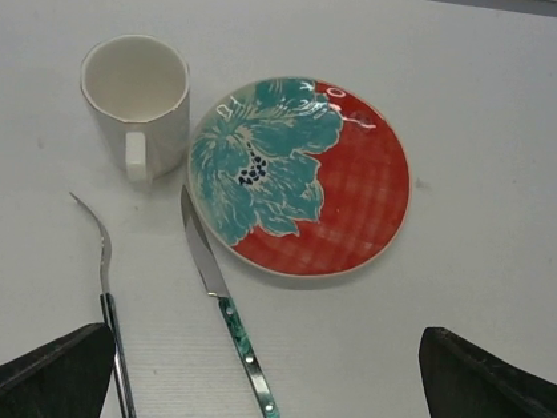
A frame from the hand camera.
1. If we cropped this photo down to only its left half, would the white cup still be in it?
(a) no
(b) yes
b
2. With x increasing rightward, is the step dx from the image centre to the white cup positive?
(a) yes
(b) no
b
